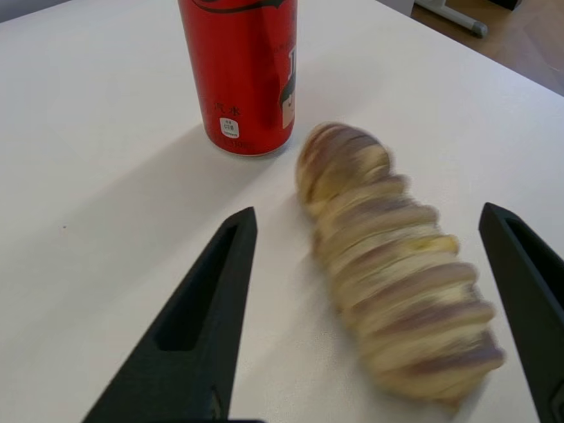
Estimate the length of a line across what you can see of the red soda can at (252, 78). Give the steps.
Real size ≈ 5.3 cm
Edge pixels: (194, 78), (295, 78)
Apparent size = 295 − 194 = 101 px
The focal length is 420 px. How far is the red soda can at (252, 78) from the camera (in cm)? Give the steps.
Distance = focal length × real size / apparent size = 420 × 5.3 / 101 = 22.0 cm
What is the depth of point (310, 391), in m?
0.18
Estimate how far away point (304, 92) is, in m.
0.30
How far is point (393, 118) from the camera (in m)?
0.30
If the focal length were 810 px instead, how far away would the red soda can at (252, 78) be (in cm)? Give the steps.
Distance = focal length × real size / apparent size = 810 × 5.3 / 101 = 42.5 cm
